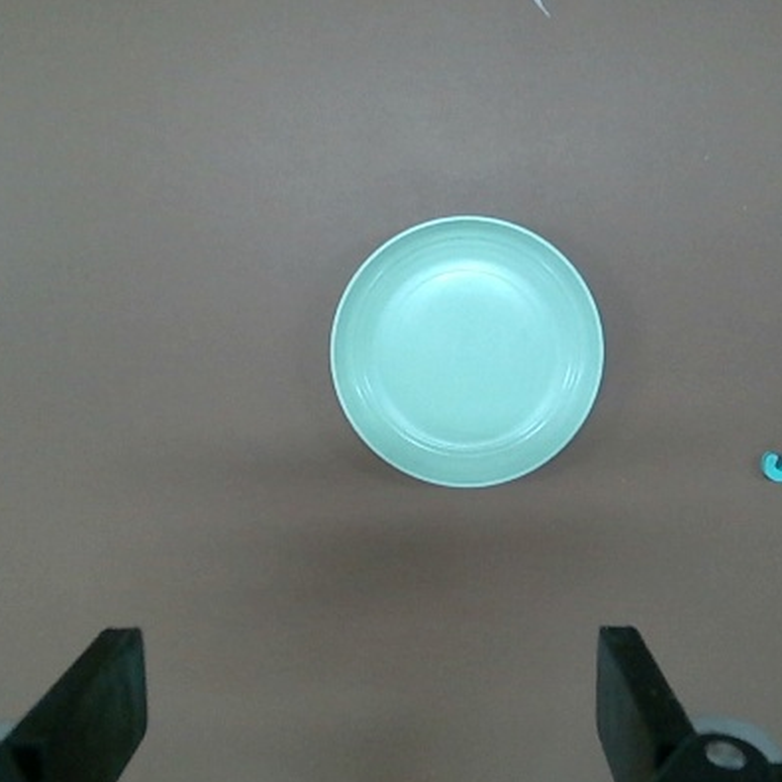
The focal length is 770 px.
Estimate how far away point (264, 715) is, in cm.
61.4
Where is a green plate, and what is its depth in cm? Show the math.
Position in the image: (466, 329)
Edge pixels: (331, 351), (602, 351)
Apparent size = 602 - 331 = 271 px
Real size ≈ 19.6 cm
Distance from the camera = focal length · real size / apparent size = 770 · 19.6 / 271 = 55.7 cm
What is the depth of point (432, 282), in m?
0.57
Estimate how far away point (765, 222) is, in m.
0.56
